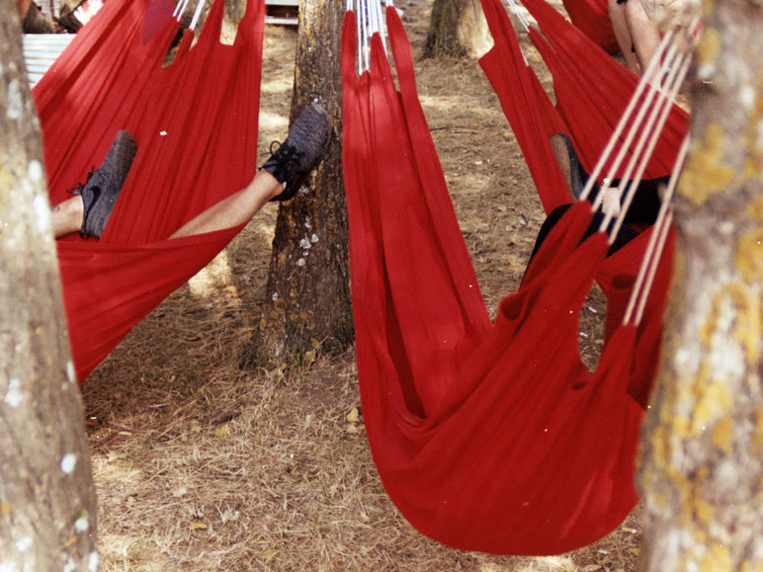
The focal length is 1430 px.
> I'd like the distance from the camera to the hanging red fabric hammock at (466, 368).
a: 15.8 feet
b: 5.1 feet
c: 9.0 feet
c
> So which is further, point (466, 321) or the black sneaker at (106, 185)?
a: the black sneaker at (106, 185)
b: point (466, 321)
a
> Say the depth of point (141, 500).
a: 7.0 feet
b: 11.0 feet
b
> Work out how far point (741, 153) is from the camera's viewpoint.
a: 2.9 feet
b: 1.3 feet
c: 0.6 feet
d: 6.3 feet
d
> The hanging red fabric hammock at (466, 368) from the black sneaker at (106, 185), distance?
a: 7.4 feet
b: 4.0 feet
b
